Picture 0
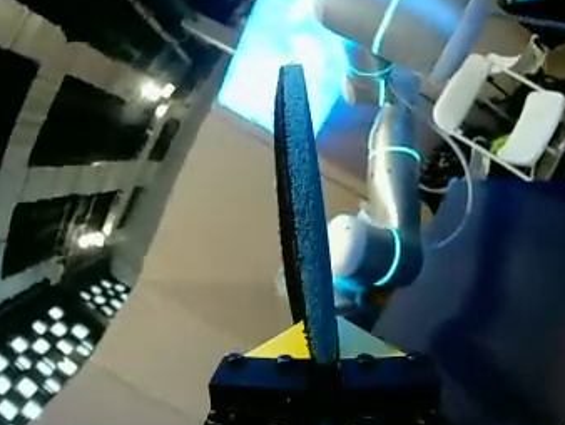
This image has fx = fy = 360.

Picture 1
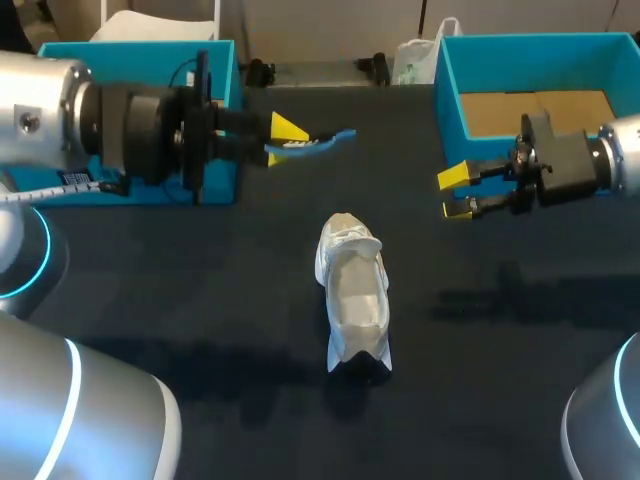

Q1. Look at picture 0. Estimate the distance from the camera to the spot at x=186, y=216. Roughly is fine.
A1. 258 centimetres.

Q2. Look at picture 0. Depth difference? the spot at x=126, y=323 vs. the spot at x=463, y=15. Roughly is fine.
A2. 220 centimetres.

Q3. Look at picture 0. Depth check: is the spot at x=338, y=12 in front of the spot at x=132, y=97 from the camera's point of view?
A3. Yes.

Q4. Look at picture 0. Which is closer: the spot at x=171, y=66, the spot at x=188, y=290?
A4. The spot at x=188, y=290.

